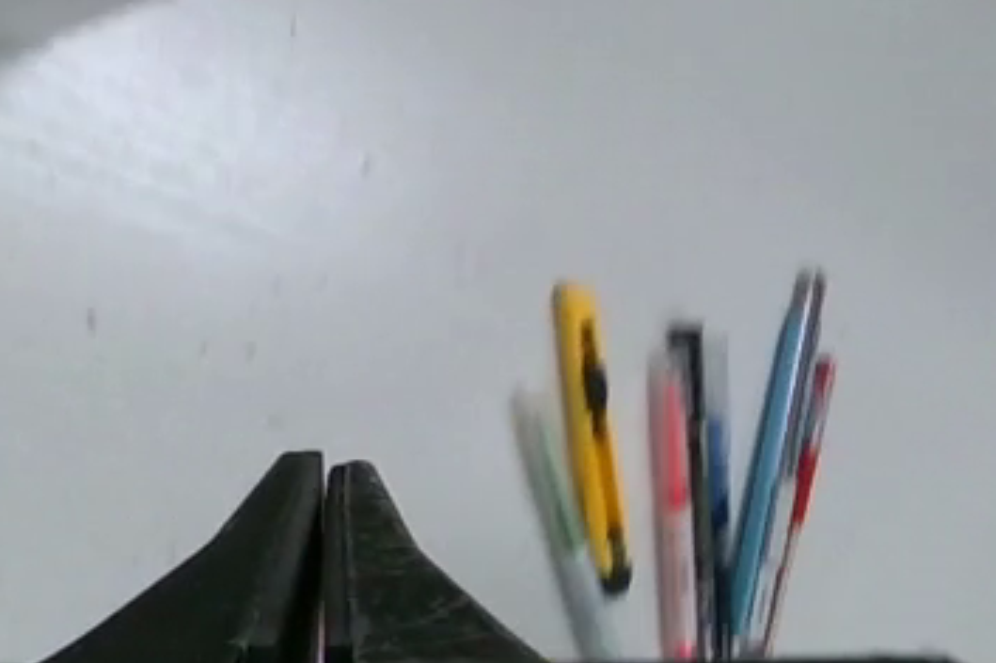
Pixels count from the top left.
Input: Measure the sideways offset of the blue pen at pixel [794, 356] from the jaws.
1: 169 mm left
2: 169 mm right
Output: 2
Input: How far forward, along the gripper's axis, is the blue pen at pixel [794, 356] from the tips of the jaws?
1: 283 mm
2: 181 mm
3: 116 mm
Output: 2
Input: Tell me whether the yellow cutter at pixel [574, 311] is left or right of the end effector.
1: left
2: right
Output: 2
